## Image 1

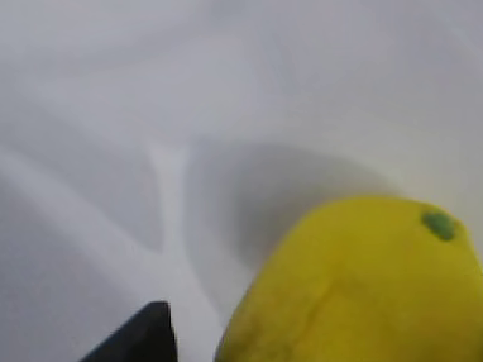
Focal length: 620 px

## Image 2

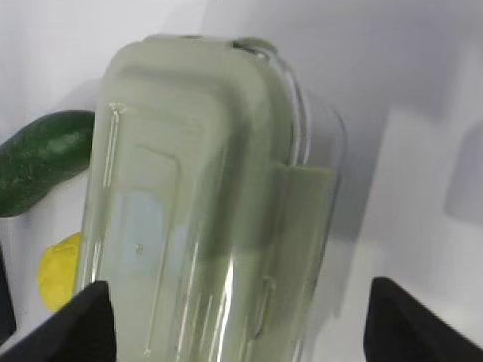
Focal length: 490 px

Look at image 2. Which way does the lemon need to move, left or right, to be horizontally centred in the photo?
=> right
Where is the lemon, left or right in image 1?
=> right
